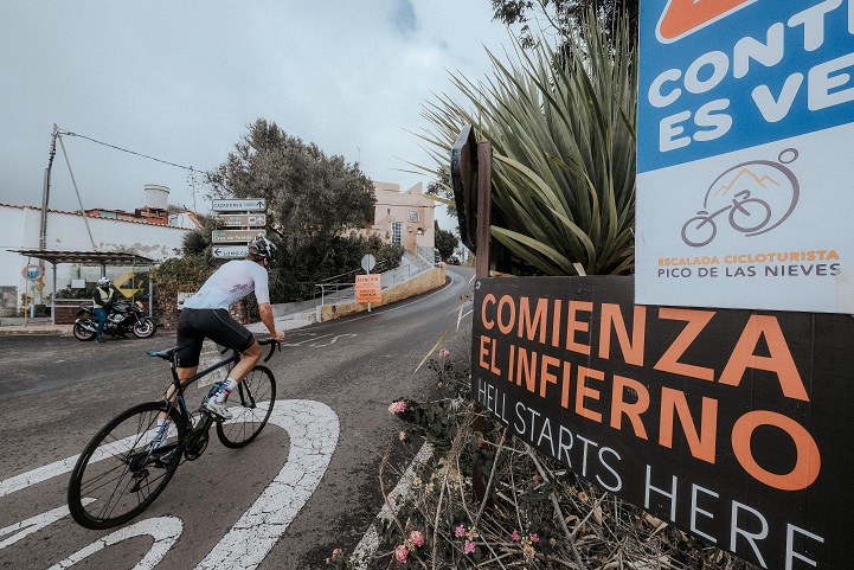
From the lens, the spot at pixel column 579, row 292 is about 5.7 feet away.
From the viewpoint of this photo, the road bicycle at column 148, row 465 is 8.6 feet away.
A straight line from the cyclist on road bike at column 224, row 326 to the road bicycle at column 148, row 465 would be 2.9 feet long.
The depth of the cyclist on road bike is 9.5 feet.
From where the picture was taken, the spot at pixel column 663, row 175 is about 5.0 feet away.
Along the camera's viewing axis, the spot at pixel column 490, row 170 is 6.6 feet out.
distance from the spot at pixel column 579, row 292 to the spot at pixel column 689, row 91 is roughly 2.5 feet
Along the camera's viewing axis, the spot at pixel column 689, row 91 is 4.9 feet out.
